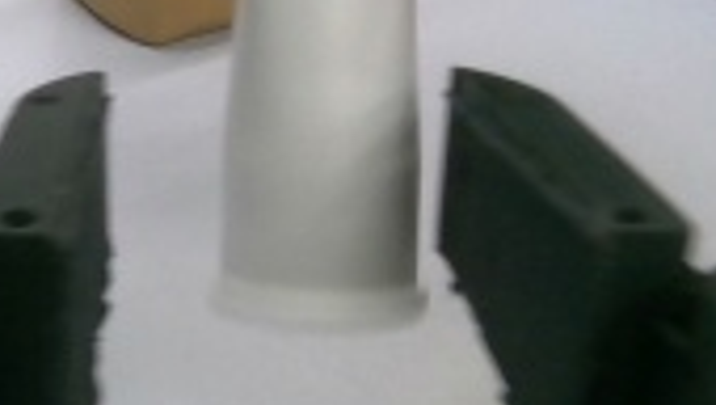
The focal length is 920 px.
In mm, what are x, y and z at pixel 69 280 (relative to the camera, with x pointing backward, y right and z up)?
(-75, -24, -7)

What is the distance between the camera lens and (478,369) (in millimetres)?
256

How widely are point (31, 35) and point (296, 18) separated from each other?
272 millimetres

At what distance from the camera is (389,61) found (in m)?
0.11

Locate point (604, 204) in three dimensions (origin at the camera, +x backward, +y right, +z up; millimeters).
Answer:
(-80, 20, 0)

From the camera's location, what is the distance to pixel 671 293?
0.08 meters

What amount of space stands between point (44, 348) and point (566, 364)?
0.143 ft

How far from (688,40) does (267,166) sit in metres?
0.39

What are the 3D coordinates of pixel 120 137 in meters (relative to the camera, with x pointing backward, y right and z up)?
(-0.306, -0.082, 0.022)

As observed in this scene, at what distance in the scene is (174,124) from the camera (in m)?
0.32

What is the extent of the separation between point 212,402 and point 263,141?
131mm

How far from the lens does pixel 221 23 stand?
0.37m

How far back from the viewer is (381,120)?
112 millimetres

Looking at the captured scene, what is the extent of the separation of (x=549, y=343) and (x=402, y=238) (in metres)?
0.03

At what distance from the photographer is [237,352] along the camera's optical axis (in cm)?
24.2

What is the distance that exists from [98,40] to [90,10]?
0.03m

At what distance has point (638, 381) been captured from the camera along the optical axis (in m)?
0.08

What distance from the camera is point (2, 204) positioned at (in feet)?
0.25
